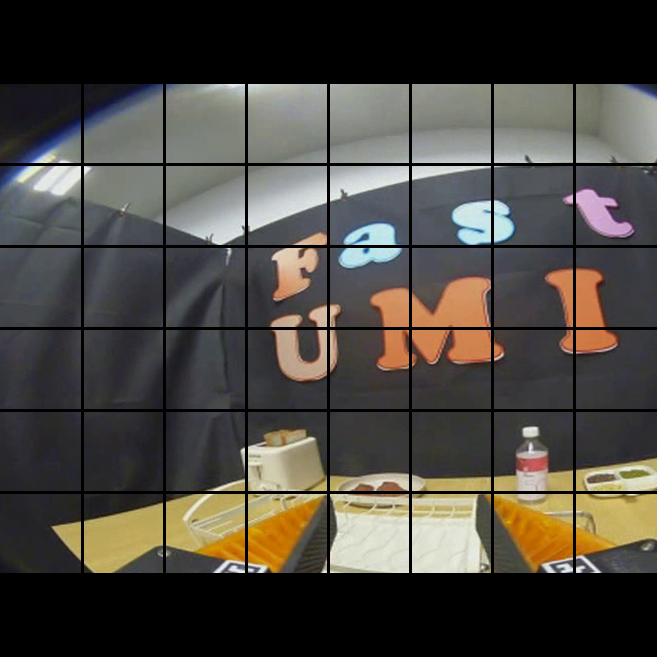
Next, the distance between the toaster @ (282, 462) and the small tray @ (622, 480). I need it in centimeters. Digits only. 73.3
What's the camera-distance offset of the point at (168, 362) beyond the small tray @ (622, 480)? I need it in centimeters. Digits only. 72.6
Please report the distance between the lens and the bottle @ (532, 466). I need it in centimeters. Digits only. 45.5
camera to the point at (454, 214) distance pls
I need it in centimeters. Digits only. 89.8
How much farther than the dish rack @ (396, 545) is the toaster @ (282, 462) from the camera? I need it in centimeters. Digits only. 30.1
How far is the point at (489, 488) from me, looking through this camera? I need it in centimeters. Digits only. 56.9
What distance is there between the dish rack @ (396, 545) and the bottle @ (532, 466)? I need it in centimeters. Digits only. 29.3
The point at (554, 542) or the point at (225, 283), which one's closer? point at (554, 542)
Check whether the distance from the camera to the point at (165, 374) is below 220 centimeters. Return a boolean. True
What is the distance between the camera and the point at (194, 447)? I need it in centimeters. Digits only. 105.5
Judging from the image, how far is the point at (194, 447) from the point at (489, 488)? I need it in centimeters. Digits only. 96.9
